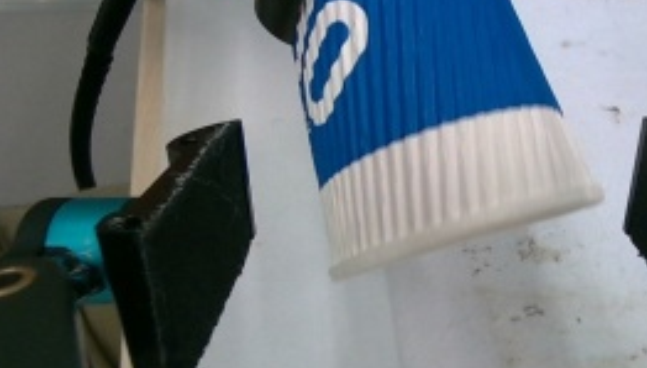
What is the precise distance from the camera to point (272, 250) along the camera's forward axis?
0.837 ft

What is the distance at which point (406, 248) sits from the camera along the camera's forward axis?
0.101 meters

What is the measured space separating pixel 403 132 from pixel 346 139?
14 mm

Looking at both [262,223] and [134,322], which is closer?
[134,322]

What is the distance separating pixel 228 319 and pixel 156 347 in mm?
164

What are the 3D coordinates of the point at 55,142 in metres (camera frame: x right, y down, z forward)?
(-0.522, -0.083, 1.137)

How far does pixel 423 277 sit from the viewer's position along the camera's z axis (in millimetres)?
243

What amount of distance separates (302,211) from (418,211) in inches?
6.65

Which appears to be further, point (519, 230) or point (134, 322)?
point (519, 230)

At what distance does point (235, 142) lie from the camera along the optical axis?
10.7 cm

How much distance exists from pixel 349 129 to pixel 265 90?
0.208m

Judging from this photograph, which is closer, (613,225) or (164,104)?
(613,225)

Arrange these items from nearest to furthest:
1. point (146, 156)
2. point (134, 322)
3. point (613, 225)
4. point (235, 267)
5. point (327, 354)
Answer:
1. point (134, 322)
2. point (235, 267)
3. point (327, 354)
4. point (613, 225)
5. point (146, 156)

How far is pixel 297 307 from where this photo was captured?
0.238 m

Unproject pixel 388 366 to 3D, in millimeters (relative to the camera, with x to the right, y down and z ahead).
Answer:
(27, 76, 222)

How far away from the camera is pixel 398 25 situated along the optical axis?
0.370 ft

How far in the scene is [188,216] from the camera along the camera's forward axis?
0.279 feet

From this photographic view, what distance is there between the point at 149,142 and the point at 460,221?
0.232 m

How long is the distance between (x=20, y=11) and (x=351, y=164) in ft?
4.942

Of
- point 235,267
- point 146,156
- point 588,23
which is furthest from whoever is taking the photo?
point 588,23

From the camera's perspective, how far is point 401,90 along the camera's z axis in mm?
108

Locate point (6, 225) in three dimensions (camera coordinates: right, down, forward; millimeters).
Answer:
(-198, 27, 367)

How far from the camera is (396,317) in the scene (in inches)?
9.19
